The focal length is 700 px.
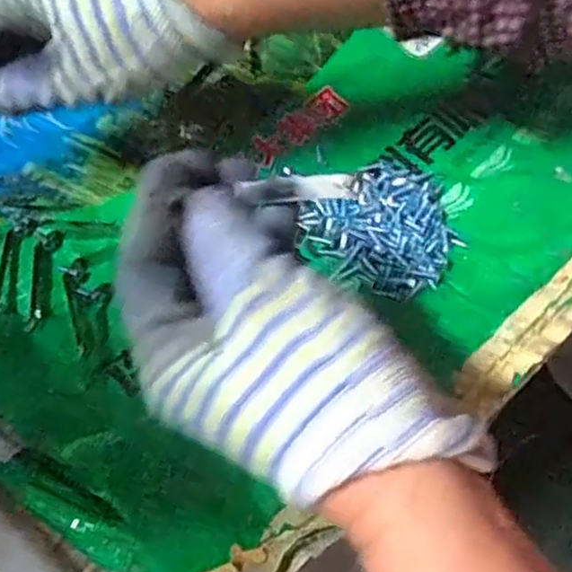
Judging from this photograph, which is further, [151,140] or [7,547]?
[151,140]

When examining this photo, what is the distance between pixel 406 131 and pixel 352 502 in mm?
265

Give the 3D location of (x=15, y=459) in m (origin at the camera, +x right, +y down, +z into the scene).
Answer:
(-0.109, 0.070, 0.297)

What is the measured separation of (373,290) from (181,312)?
161 mm

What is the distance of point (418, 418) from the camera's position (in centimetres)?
19.1

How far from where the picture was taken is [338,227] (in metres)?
0.372

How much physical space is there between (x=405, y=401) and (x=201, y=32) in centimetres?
18.3

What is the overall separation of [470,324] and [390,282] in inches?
1.83

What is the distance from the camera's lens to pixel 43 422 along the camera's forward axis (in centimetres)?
31.2

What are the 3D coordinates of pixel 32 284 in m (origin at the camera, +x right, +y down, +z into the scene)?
(-0.129, -0.002, 0.370)

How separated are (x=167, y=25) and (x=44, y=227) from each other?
0.483 ft

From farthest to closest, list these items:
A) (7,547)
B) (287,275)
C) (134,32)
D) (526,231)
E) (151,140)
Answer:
(151,140) > (526,231) > (7,547) > (134,32) > (287,275)

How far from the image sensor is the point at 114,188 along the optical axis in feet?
1.317

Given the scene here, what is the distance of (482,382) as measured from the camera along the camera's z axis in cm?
31.1

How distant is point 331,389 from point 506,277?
198 mm

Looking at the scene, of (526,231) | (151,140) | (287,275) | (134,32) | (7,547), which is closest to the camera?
(287,275)

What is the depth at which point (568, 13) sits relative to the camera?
27.6cm

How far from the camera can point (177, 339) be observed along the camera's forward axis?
0.212 metres

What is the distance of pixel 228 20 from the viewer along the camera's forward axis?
0.294 meters

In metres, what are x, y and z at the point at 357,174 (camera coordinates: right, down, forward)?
(0.041, -0.063, 0.390)

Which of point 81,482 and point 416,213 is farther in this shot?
point 416,213

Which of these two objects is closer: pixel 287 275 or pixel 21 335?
pixel 287 275

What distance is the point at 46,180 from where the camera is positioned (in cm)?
40.3
